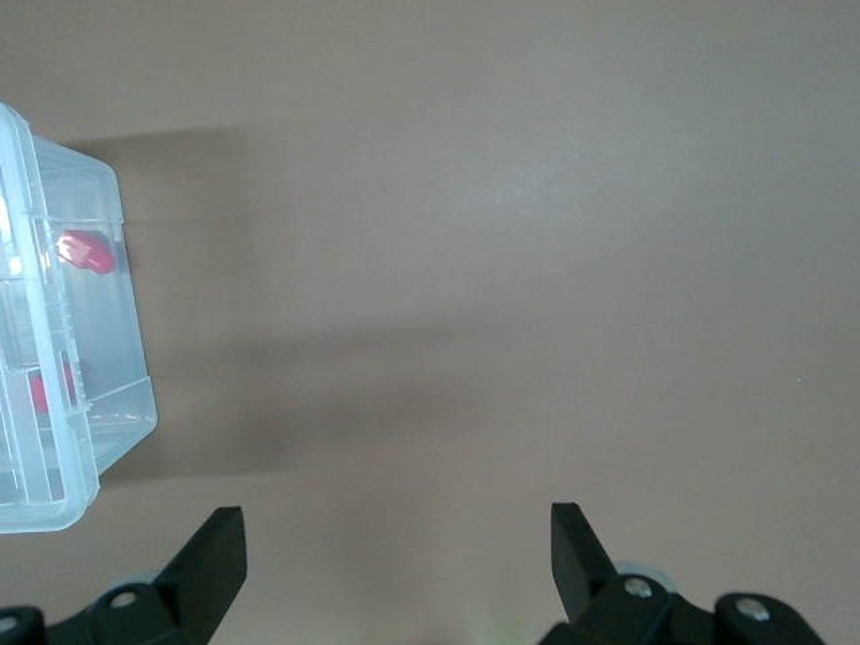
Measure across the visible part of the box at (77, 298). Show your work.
Physical size ≈ 37.8 cm
Opposite edges: (77, 153), (77, 519)
Size in pixels = 519 - 153 = 366 px
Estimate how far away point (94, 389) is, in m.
0.57
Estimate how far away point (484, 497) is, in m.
0.65
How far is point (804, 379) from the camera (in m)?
0.61
